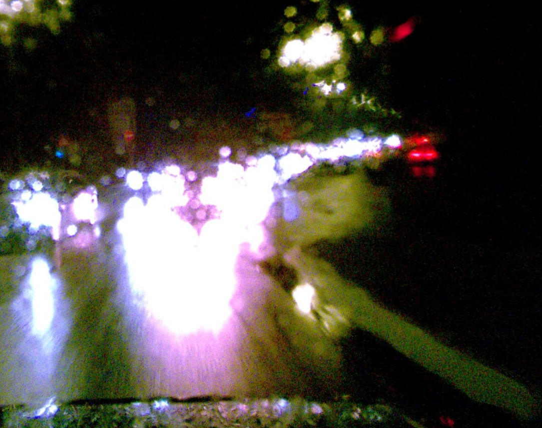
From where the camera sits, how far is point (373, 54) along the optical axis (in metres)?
7.25

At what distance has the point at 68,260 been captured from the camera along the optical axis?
7.69m

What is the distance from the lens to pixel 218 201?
572 inches

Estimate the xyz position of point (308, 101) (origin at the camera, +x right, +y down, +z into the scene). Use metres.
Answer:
(2.02, -6.67, 27.84)

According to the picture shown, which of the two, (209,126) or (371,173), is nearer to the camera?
(371,173)

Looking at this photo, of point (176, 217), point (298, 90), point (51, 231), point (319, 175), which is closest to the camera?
point (51, 231)

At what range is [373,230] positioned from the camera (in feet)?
34.3

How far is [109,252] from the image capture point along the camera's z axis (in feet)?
27.7

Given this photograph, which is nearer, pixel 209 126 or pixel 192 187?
pixel 192 187

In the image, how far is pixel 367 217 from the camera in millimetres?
12429

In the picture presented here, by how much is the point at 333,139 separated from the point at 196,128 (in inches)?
1352

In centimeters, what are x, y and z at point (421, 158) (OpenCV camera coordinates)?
(1204, -495, 4326)

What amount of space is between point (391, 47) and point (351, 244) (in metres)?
3.19

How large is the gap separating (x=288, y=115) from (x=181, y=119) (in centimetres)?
3704

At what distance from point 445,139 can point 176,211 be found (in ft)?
205

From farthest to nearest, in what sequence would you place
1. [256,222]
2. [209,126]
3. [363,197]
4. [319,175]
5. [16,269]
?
[209,126] → [319,175] → [363,197] → [256,222] → [16,269]

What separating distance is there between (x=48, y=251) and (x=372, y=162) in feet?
20.0

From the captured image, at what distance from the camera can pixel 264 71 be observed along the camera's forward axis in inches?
1077

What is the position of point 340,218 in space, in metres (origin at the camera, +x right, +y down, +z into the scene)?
(1.62, 0.07, 12.51)

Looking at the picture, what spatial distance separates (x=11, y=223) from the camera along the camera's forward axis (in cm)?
808

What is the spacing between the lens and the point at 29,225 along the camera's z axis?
8.23 meters

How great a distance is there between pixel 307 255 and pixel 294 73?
21987 millimetres
